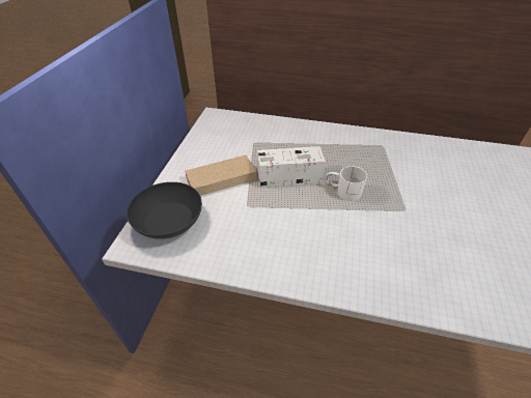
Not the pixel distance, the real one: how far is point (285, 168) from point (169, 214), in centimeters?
36.2
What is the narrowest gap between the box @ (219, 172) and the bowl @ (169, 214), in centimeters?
1.5
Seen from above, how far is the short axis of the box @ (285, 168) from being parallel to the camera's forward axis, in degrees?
6
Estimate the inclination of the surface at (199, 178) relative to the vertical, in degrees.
90
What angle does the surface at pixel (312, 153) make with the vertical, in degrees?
90
